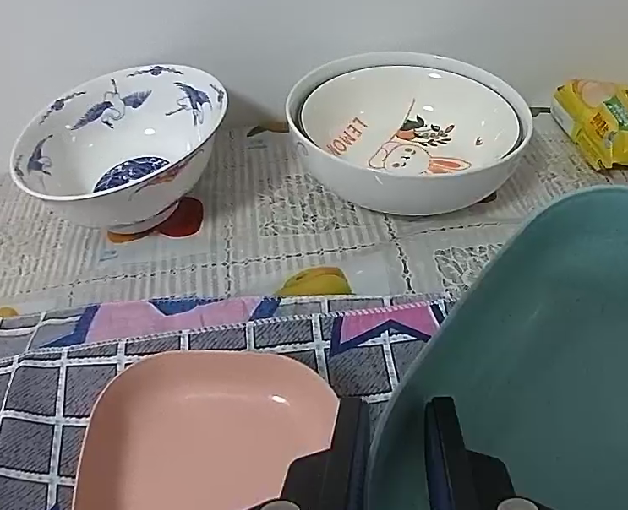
more distant: the white bowl seen at (412, 143) or the teal plate seen at (623, 371): the white bowl
more distant: the pink plate seen at (200, 439) or the blue-patterned bowl seen at (120, 143): the blue-patterned bowl
more distant: the spot at (286, 332) or the spot at (243, 485): the spot at (286, 332)
more distant: the spot at (161, 476) or the spot at (166, 327): the spot at (166, 327)
more distant: the spot at (588, 252) or the spot at (479, 101): the spot at (479, 101)
lens-to-spot at (151, 471) distance: 10.4 in
the blue-patterned bowl seen at (120, 143) to the pink plate seen at (200, 439) straight line: 11.4 in
